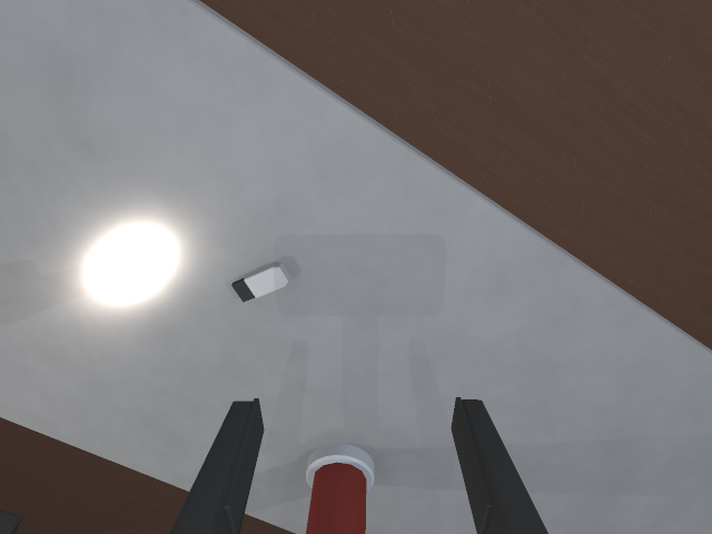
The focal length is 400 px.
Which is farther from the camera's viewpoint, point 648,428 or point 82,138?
point 648,428

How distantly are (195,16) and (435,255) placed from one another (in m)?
0.28

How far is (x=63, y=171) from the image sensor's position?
366mm

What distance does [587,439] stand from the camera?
1.635ft

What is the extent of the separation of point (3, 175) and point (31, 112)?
0.07 meters

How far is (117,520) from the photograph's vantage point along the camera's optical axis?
212.0 centimetres

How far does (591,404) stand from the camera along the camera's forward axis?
0.47 m

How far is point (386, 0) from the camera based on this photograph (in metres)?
1.01

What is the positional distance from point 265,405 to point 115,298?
8.26 inches

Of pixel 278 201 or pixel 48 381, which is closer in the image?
pixel 278 201

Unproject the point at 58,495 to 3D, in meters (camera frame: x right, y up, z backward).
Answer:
(-1.512, -1.161, -2.040)

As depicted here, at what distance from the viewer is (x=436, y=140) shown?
1161mm

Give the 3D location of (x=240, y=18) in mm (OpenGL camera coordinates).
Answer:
(-298, 644, -1040)

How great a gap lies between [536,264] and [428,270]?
0.10 m

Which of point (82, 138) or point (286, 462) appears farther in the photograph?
point (286, 462)

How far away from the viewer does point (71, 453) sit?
6.170 feet

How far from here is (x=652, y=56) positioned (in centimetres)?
104.2

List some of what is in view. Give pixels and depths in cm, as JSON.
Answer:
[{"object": "plug", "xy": [261, 282], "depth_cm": 39.6}]
